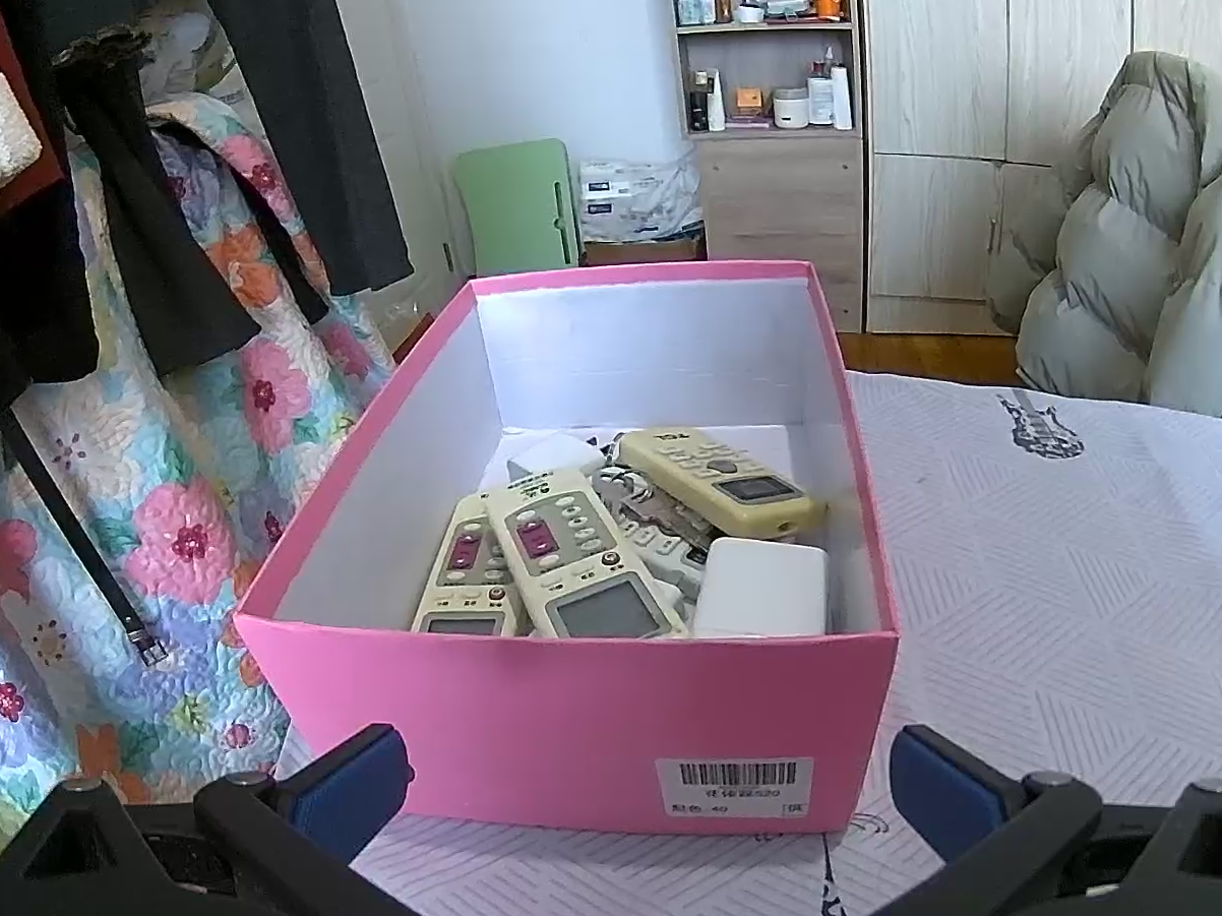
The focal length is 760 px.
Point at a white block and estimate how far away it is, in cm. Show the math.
Pixel: (762, 589)
Endpoints: (700, 588), (827, 588)
Size in pixels = 827 - 700 = 127 px
Real size ~ 5.2 cm
Depth = focal length * real size / size in pixels = 760 * 5.2 / 127 = 31.1 cm
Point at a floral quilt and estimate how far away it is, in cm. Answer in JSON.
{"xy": [21, 589], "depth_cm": 61.0}
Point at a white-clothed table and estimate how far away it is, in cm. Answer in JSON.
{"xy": [1109, 577], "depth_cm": 35.0}
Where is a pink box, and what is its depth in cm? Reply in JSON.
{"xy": [570, 711], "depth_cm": 22.4}
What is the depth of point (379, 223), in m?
0.910
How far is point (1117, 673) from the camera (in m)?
0.305
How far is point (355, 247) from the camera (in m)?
0.914
